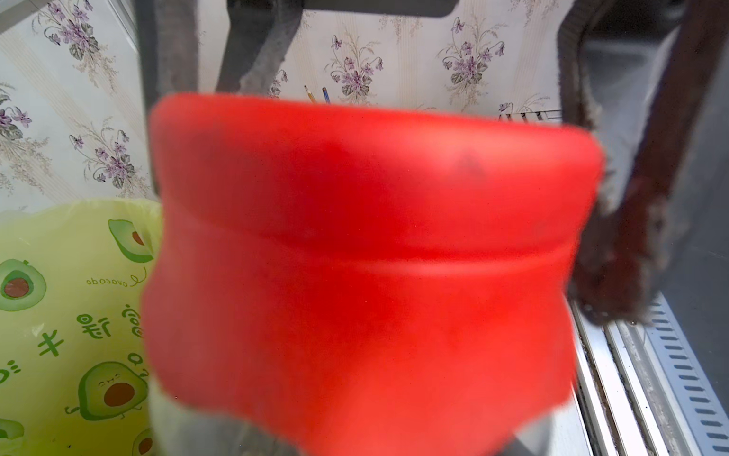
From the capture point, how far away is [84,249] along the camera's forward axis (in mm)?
247

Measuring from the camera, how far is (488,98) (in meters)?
0.703

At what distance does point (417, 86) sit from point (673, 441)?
2.089 ft

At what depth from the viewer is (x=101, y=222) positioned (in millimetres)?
238

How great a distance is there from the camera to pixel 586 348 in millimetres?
433

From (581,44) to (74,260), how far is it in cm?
34.6

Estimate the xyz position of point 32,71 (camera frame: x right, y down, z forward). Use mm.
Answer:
(-509, -225, 452)

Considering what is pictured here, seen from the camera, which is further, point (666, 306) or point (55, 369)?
point (666, 306)

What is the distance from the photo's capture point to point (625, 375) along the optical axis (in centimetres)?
40.7

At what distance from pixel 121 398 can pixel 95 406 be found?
0.85 inches

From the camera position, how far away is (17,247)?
0.230 meters

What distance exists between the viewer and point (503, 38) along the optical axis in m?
0.619

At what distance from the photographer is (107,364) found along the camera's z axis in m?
0.298

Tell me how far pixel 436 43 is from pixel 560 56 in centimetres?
61.3

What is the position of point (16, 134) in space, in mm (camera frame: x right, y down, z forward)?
(-513, -129, 433)

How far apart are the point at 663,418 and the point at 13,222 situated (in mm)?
650

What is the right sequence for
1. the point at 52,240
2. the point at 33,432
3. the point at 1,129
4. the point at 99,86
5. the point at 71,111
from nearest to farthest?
the point at 52,240 → the point at 33,432 → the point at 1,129 → the point at 71,111 → the point at 99,86

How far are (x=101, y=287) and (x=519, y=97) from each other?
772mm

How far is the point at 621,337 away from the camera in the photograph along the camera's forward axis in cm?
43.3

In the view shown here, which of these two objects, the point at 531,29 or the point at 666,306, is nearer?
the point at 666,306

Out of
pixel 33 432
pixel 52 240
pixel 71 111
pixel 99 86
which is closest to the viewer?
pixel 52 240

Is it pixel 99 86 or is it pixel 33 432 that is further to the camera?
pixel 99 86

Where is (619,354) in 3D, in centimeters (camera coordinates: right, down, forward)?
(31.7, 14.8, 42.1)
